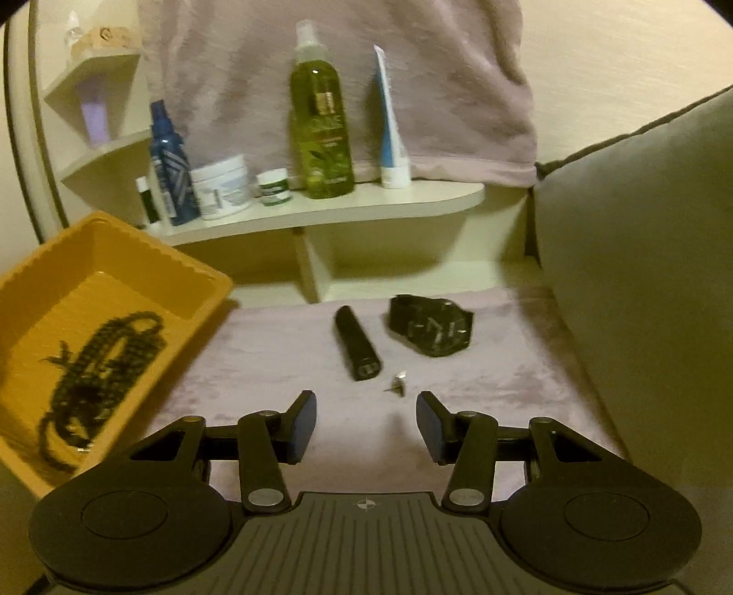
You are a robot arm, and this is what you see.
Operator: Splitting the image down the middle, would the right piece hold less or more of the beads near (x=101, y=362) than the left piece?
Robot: less
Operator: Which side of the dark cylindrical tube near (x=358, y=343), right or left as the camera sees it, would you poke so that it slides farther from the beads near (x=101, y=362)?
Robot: left
